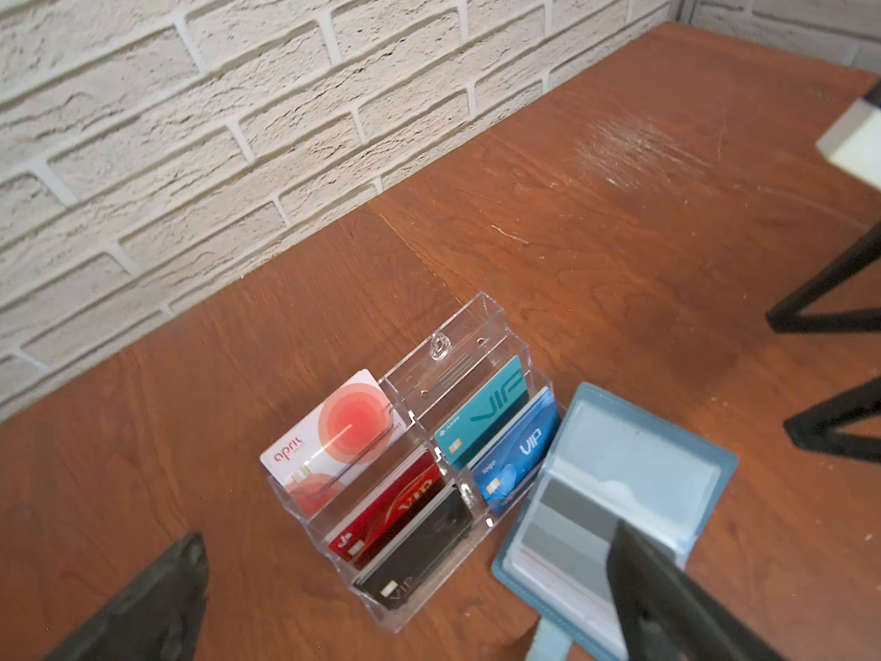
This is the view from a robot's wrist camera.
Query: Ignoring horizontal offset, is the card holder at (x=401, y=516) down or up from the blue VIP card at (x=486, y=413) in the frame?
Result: Down.
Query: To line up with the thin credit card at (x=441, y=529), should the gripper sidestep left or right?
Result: Right.
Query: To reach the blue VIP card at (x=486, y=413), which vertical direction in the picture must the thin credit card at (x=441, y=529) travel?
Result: Up.
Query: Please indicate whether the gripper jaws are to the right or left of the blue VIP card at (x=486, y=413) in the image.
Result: Left.
